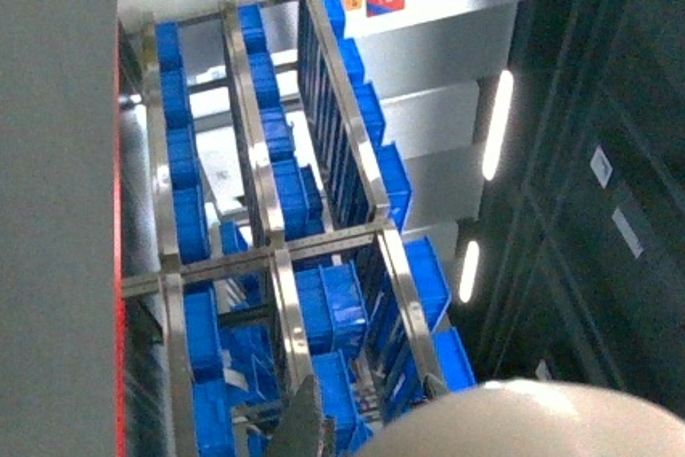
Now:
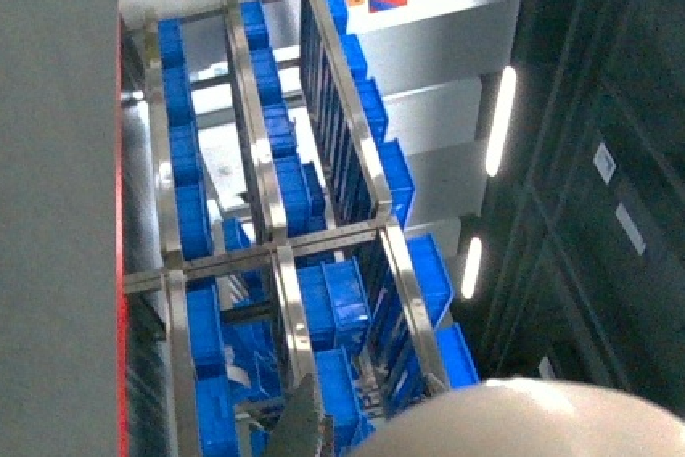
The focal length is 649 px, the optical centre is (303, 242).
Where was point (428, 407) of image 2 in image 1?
[428, 409]
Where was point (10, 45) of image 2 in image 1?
[9, 49]
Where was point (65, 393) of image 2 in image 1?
[63, 396]
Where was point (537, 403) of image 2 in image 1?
[539, 404]
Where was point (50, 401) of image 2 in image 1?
[49, 404]
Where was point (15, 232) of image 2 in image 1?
[14, 235]
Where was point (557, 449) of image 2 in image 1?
[558, 447]
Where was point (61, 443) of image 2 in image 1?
[60, 446]
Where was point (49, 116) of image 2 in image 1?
[47, 119]
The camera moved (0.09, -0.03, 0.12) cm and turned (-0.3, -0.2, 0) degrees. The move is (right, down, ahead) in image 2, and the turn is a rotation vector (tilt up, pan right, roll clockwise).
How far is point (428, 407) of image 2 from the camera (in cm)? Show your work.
Same point in image 1: (428, 409)
Lens distortion: small
With the camera's turn undone = (428, 409) rotated by (0.3, 0.2, 0) degrees = (430, 405)
Parallax in x = 430 - 428 = 2 px, too small to triangulate
Estimated depth: about 8.4 cm
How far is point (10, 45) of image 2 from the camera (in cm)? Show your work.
Same point in image 1: (9, 49)
Lens distortion: small
With the camera's turn undone = (9, 49) rotated by (0.3, 0.2, 0) degrees = (11, 46)
Parallax in x = 11 - 10 = 1 px, too small to triangulate
Estimated depth: about 57.0 cm
